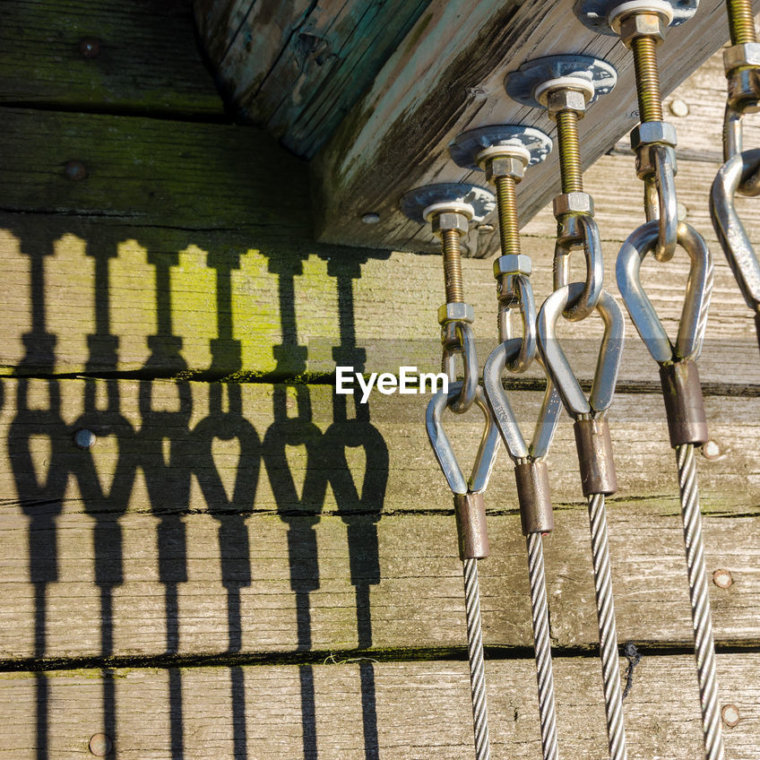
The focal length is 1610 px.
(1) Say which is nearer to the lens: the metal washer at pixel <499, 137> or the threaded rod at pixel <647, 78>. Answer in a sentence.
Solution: In this photo, of the metal washer at pixel <499, 137> and the threaded rod at pixel <647, 78>, the one closer to the camera is the threaded rod.
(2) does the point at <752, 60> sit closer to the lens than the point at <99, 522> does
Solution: Yes.
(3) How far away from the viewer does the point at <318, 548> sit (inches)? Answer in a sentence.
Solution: The point at <318, 548> has a depth from the camera of 34.9 inches.
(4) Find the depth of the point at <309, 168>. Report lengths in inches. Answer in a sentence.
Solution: Measured from the camera, the point at <309, 168> is 37.6 inches away.
